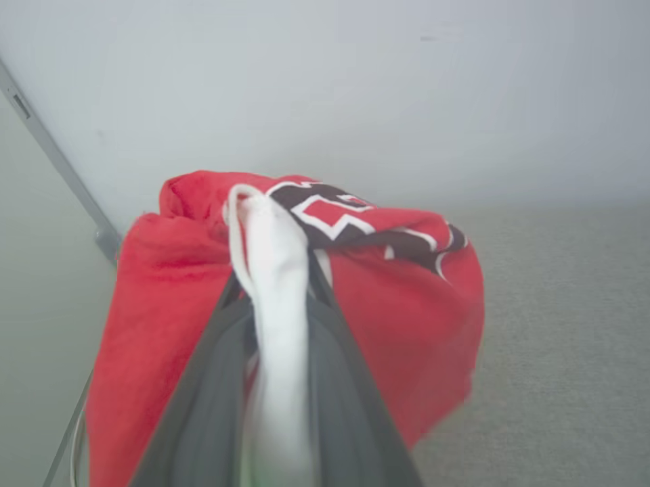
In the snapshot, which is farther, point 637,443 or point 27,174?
point 27,174

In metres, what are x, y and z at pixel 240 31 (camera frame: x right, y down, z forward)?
(-0.106, -0.268, 0.396)

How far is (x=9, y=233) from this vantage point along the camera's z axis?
43.8 cm

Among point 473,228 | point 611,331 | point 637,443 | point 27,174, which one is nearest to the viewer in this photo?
point 637,443

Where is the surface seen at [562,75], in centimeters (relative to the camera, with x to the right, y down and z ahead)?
(29.7, -21.1, 42.6)

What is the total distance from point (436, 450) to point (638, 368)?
0.576ft

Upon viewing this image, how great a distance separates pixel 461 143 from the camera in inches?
19.61

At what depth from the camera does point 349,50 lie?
16.21 inches

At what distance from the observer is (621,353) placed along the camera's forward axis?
282 millimetres

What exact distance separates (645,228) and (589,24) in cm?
24.1

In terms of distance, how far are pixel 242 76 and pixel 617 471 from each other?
0.532 meters

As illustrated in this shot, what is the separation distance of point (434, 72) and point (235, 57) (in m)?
0.258

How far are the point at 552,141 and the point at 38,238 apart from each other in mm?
806

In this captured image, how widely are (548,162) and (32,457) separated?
933mm

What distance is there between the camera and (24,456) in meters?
0.460

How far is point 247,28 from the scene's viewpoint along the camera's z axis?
0.392m

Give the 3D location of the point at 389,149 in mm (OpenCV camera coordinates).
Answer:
(96, -143, 510)

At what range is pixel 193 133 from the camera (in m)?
0.500

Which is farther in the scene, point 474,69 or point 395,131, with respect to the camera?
point 395,131

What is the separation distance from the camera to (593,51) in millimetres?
405

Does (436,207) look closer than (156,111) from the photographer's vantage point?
No

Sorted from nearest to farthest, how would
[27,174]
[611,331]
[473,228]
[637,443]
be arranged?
[637,443]
[611,331]
[473,228]
[27,174]

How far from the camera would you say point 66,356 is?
0.553 meters
